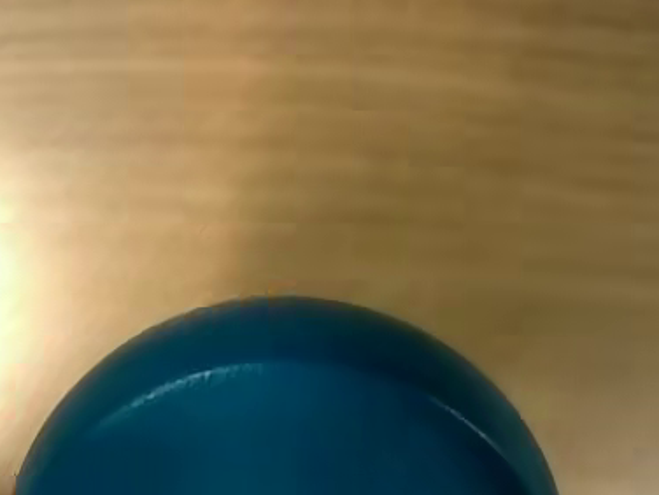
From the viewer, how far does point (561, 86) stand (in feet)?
0.466

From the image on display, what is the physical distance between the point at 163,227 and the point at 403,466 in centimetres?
8.6

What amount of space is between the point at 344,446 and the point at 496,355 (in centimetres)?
9.2

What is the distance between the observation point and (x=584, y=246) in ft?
0.492

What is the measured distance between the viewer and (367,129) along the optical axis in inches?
5.50

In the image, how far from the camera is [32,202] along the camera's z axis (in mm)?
136

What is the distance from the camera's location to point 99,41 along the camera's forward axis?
131mm

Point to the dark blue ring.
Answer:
(279,430)

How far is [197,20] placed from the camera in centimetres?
13.2

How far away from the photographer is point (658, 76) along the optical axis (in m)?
0.144

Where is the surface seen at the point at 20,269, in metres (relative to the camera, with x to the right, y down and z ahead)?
(-0.065, 0.005, 0.138)

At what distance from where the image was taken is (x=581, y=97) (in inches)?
5.63

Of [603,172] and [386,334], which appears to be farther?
[603,172]

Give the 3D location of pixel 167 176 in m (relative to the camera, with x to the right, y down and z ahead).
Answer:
(-0.033, -0.014, 0.138)

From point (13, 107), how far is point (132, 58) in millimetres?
25

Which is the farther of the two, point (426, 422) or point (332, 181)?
point (332, 181)

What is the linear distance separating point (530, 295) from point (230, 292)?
6.5 centimetres
